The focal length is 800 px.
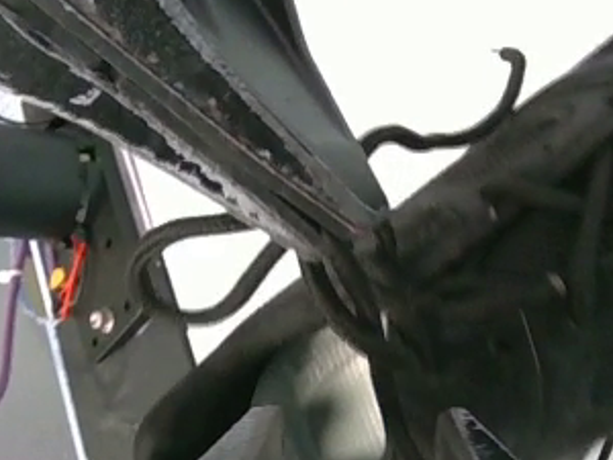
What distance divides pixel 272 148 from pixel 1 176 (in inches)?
14.07

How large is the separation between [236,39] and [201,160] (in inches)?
0.74

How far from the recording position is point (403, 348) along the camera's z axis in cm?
15.5

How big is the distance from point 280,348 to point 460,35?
138mm

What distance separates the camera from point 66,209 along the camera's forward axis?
1.509ft

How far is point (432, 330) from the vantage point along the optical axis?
15.3 cm

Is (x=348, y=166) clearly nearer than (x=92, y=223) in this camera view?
Yes

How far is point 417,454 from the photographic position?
16.9 centimetres

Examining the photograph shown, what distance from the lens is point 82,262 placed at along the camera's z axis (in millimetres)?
474

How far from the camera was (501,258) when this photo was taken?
15.6 cm

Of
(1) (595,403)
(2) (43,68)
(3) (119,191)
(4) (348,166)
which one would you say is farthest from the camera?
(3) (119,191)

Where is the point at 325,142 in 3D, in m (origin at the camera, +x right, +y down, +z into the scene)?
(0.003, -0.012, 0.116)

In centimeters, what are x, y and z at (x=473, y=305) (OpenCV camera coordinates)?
(3.2, 1.4, 15.1)

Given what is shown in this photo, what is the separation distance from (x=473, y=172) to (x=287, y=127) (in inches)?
3.16

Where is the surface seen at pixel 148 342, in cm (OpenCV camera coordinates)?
(-8.4, 6.0, 42.9)

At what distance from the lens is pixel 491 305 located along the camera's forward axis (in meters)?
0.149

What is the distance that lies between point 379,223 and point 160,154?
0.112ft

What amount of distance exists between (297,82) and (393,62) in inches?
7.96

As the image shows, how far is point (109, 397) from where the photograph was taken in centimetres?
45.4

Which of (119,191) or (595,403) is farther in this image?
(119,191)

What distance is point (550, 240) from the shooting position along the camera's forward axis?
0.152 m

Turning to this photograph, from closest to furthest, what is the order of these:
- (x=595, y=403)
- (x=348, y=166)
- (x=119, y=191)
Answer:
(x=348, y=166), (x=595, y=403), (x=119, y=191)

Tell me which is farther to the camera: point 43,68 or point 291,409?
point 291,409
